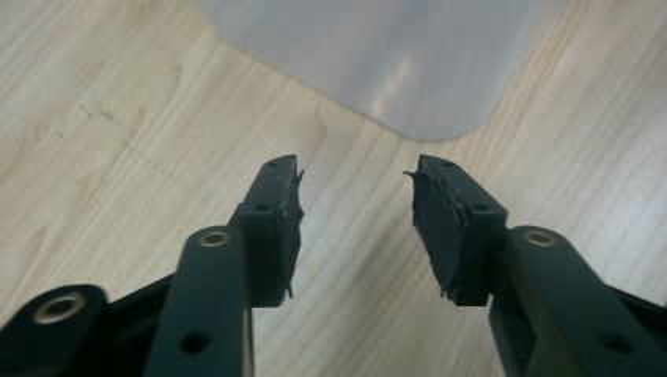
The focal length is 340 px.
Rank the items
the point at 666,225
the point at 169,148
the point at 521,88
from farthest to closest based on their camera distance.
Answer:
the point at 169,148 > the point at 521,88 > the point at 666,225

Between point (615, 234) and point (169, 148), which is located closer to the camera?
point (615, 234)

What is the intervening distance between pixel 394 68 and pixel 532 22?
0.067 meters

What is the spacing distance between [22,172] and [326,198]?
190 millimetres

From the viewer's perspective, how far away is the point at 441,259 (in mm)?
90

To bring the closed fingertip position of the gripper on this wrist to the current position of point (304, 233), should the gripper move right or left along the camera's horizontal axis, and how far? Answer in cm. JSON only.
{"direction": "left", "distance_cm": 2.3}

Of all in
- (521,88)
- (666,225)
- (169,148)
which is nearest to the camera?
(666,225)

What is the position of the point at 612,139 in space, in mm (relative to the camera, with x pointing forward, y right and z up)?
(134, 110, 20)

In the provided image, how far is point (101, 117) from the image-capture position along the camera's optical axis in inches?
7.97

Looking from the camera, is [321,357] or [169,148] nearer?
[321,357]

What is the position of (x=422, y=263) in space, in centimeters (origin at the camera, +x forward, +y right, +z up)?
(13.4, 3.5, -2.9)

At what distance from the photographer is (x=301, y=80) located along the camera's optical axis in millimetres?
177

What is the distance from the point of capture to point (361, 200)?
0.148m

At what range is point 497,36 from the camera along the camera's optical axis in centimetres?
16.0

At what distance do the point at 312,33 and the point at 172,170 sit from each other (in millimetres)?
105

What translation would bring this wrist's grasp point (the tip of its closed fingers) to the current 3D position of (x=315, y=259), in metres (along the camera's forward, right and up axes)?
(0.033, -0.018, -0.028)

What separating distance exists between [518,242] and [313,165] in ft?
0.335

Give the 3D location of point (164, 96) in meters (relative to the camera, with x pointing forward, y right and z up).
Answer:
(0.196, -0.098, 0.053)

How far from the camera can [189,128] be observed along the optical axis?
184 millimetres

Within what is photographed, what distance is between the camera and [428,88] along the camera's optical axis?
0.159m

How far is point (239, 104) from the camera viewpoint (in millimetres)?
181

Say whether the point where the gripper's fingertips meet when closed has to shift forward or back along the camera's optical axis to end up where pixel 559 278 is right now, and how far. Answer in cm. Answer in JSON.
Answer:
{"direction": "back", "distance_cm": 5.0}

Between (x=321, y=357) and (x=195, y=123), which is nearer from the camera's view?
(x=321, y=357)

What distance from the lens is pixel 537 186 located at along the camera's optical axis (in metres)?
0.134

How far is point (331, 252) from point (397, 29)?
0.387 ft

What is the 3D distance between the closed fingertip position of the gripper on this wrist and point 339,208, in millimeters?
39
